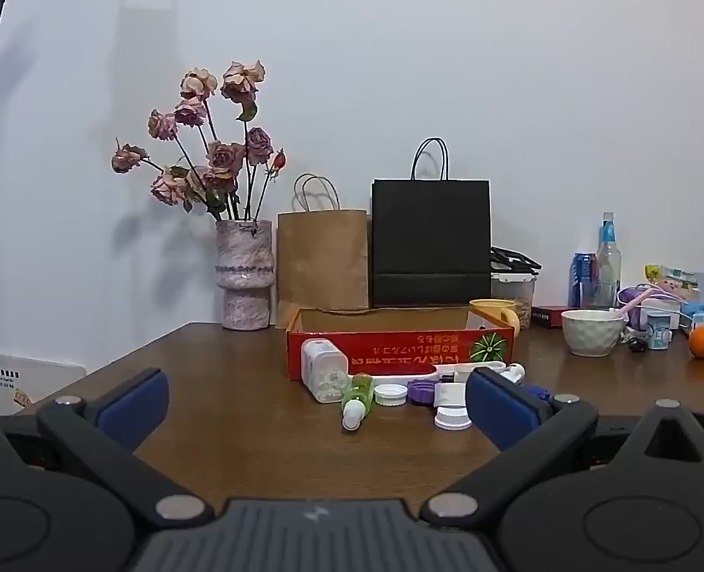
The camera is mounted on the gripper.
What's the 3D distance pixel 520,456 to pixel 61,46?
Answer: Roughly 1.508m.
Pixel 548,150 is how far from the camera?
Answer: Roughly 1.059m.
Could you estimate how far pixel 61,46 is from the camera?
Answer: Roughly 1.051m.
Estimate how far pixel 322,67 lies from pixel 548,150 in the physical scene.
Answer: Roughly 0.597m.
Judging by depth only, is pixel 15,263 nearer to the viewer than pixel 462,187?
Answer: Nope.
